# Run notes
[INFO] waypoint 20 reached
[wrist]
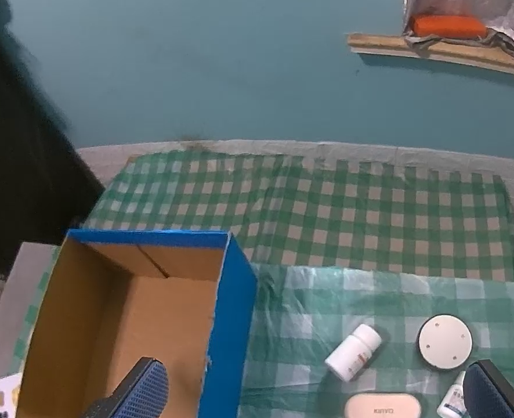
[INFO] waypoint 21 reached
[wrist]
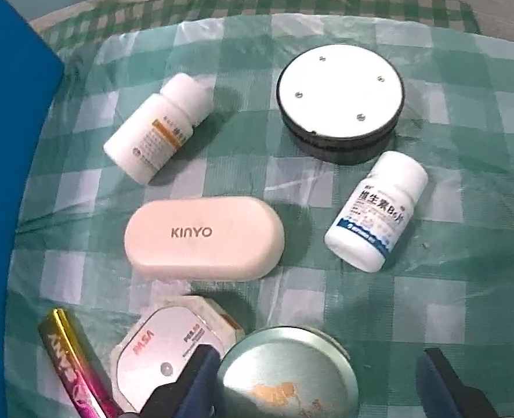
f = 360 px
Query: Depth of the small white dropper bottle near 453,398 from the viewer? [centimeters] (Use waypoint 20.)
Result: It's 26.8 cm away.
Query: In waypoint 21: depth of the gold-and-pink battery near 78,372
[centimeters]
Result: It's 15.9 cm away.
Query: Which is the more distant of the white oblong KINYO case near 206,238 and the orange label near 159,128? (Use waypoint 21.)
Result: The orange label is deeper.
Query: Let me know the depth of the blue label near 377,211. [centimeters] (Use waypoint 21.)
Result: Somewhere near 13.8 cm.
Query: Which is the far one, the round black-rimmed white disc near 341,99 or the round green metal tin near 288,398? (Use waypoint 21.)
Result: The round black-rimmed white disc is farther.
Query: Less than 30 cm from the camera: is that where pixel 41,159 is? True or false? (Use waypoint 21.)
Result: true
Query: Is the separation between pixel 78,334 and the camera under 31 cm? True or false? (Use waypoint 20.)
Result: false
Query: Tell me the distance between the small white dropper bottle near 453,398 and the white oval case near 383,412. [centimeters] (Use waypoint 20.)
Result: ~7.3 cm
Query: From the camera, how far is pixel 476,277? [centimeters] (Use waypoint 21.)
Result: About 14.4 cm.
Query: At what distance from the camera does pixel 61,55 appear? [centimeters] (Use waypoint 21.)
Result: It's roughly 25.7 cm from the lens.
